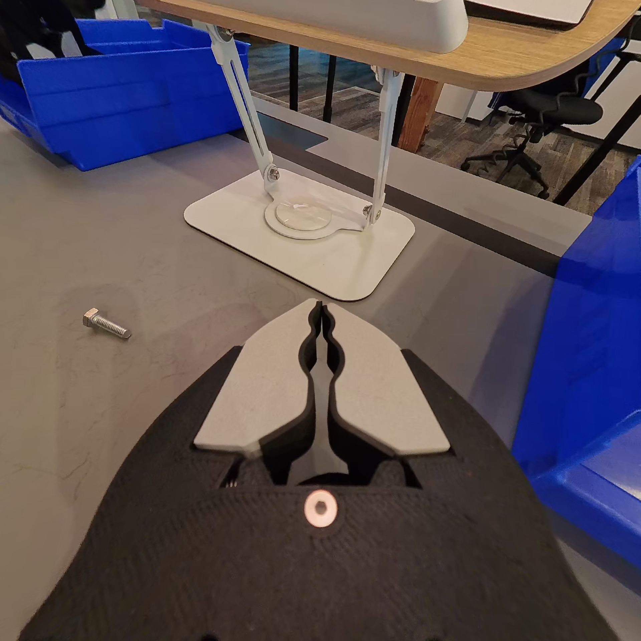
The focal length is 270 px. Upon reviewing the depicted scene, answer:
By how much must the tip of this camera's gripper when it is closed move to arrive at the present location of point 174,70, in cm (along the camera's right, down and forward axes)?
(-18.3, -30.3, 19.0)

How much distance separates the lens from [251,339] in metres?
0.100

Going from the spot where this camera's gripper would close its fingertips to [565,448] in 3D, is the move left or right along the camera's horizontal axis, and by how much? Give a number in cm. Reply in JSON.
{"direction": "right", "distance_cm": 10.5}

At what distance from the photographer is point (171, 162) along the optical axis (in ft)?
1.204

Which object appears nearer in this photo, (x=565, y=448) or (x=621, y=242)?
(x=565, y=448)

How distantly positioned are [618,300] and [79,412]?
30.8cm

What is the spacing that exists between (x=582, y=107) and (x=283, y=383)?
2.720 metres

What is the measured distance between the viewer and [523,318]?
0.244 metres

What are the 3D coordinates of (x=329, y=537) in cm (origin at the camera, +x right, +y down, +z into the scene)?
(0.2, 3.8, 4.7)

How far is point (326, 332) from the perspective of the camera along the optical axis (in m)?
0.122

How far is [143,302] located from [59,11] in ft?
1.257

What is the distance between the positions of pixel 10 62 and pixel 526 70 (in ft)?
1.626

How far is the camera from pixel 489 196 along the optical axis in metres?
0.387

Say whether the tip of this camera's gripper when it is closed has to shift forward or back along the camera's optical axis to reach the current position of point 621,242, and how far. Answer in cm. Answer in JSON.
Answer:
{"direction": "forward", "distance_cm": 2.7}

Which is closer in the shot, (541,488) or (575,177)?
(541,488)

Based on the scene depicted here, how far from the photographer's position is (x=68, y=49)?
0.327m

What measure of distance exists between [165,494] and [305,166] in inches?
16.90

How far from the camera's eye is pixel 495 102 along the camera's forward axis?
6.940ft

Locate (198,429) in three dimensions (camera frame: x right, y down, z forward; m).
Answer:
(-0.031, 0.028, 0.068)

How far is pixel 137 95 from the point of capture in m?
0.323

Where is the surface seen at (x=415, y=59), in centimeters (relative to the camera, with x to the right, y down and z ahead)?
(4.8, -13.2, 13.6)

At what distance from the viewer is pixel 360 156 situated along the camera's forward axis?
1.425 feet

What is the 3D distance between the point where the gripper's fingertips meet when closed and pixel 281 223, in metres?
0.177

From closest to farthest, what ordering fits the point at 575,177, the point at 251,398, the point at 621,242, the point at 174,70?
1. the point at 251,398
2. the point at 621,242
3. the point at 174,70
4. the point at 575,177

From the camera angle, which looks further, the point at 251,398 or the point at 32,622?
the point at 251,398

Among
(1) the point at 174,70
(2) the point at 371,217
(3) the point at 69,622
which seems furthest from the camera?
(1) the point at 174,70

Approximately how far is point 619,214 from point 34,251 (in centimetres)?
48.1
